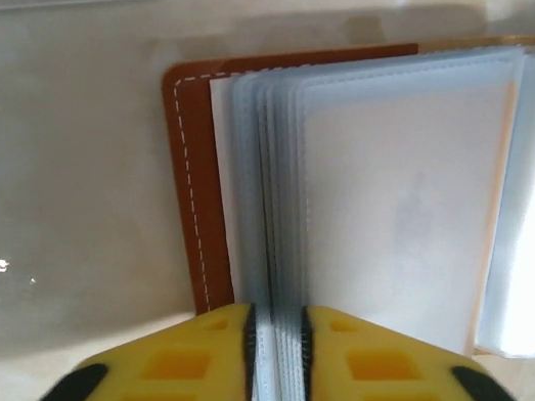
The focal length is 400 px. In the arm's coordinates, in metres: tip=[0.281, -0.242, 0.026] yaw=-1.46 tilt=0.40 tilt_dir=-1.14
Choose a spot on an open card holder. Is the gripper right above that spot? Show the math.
Open card holder: pixel (196, 194)
Spot straight below the gripper: (278, 322)
Error right in the image: about -0.016 m
Error up in the image: about 0.032 m
Image right, in the arm's axes = (cos(yaw), sin(yaw)) = (cos(-1.46), sin(-1.46)) = (0.111, -0.994)
Image up, in the arm's axes = (-sin(yaw), cos(yaw)) = (0.994, 0.111)
Move = error right * image right + error up * image up = -0.016 * (0.111, -0.994) + 0.032 * (0.994, 0.111) = (0.030, 0.019) m
Target = tip + move = (0.281, -0.242) + (0.030, 0.019) = (0.311, -0.223) m
Length of the move = sqrt(0.030^2 + 0.019^2) = 0.036 m
Lined up (within 0.02 m)? 0.036 >= 0.02, so no
